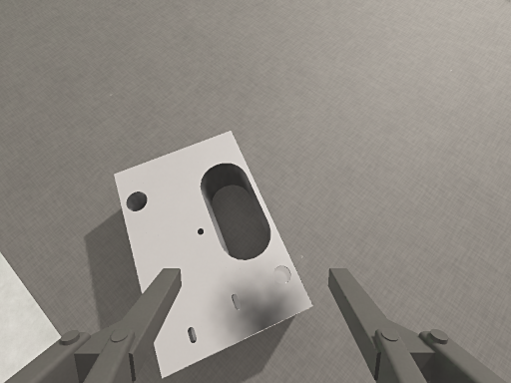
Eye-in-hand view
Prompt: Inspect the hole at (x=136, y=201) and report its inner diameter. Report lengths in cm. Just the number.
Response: 2.3

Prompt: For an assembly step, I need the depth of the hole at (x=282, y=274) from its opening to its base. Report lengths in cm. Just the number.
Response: 0.4

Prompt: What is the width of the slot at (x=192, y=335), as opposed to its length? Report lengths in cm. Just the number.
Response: 0.6

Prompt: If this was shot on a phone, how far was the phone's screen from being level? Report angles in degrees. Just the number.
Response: 21

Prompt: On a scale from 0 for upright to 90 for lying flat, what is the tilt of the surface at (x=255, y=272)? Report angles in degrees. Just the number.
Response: 90

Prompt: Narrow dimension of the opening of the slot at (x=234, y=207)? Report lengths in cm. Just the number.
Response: 5.4

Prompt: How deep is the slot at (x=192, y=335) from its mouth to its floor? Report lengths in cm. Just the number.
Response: 1.1

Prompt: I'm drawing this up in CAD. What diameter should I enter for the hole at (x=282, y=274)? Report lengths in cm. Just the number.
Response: 1.7

